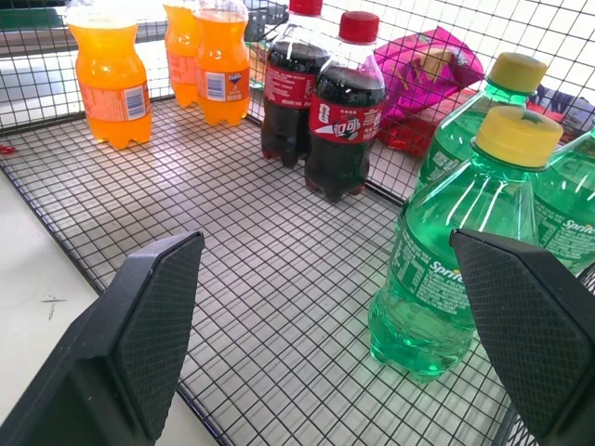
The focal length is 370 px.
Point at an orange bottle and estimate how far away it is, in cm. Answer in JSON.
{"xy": [221, 19], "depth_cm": 37.5}
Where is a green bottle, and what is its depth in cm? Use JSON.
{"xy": [420, 320], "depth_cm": 19.5}
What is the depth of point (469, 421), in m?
0.22
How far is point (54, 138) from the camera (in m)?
0.39
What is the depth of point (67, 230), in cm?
29.1
